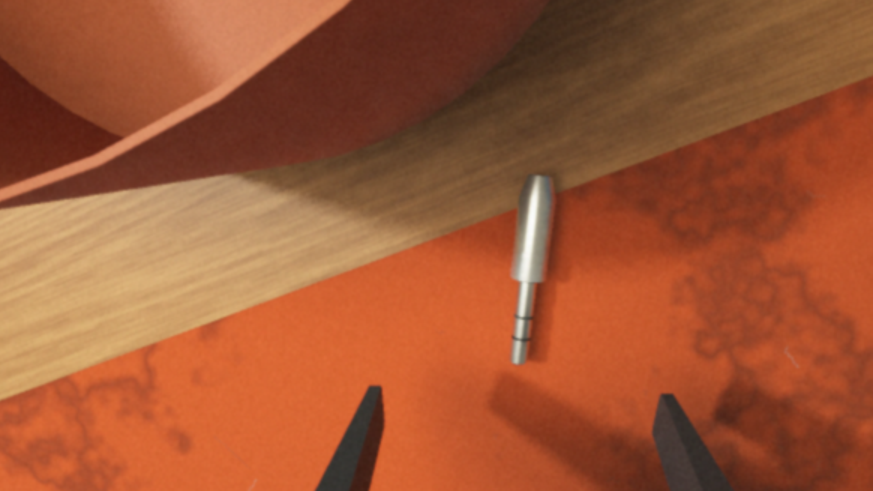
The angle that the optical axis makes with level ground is 76°.
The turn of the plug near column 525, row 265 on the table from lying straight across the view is 85°.
